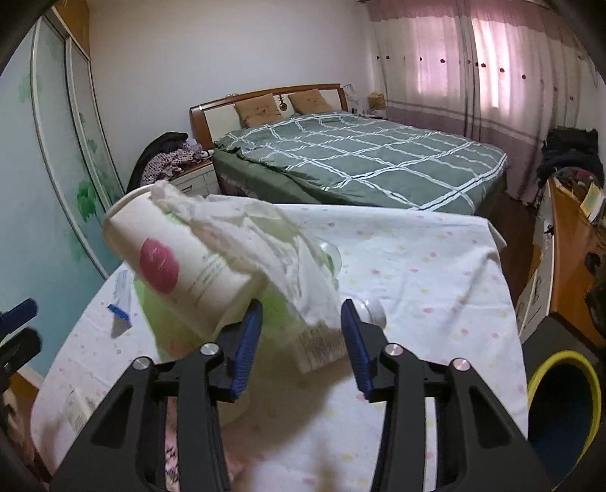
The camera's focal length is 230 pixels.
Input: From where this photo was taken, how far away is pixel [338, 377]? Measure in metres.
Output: 0.176 m.
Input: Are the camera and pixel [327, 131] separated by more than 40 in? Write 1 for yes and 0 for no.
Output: 1
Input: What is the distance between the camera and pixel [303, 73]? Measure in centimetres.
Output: 219.6 cm.
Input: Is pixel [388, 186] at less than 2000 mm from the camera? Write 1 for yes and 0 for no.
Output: 1
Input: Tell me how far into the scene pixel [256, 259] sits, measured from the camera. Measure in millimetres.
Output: 110 mm.
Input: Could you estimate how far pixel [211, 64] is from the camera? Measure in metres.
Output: 1.643 m.
